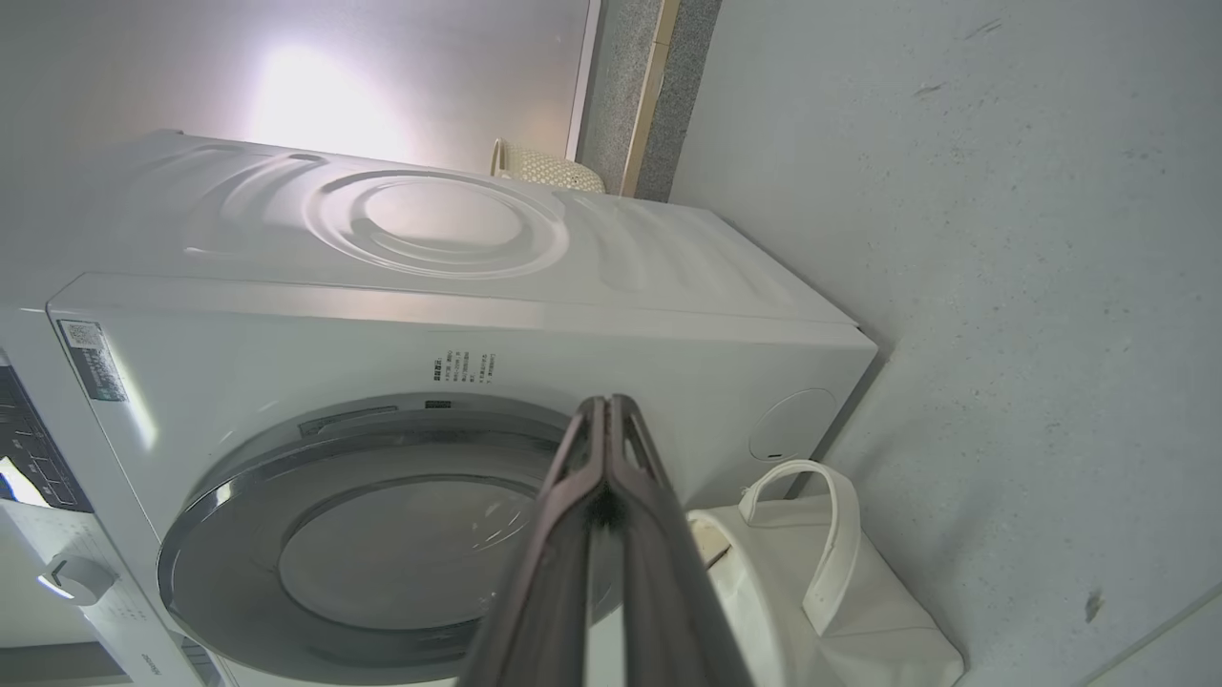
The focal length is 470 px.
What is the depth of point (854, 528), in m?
0.36
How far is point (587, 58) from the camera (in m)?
1.13
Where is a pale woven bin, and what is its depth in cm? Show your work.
Location: (519, 163)
Edge pixels: (493, 157), (596, 173)
Apparent span = sqrt((596 - 493)^2 + (173 - 157)^2) = 104 px
True span ≈ 22.7 cm
Distance = focal length * true span / apparent span = 470 * 22.7 / 104 = 102.6 cm
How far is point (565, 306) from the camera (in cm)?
41.3
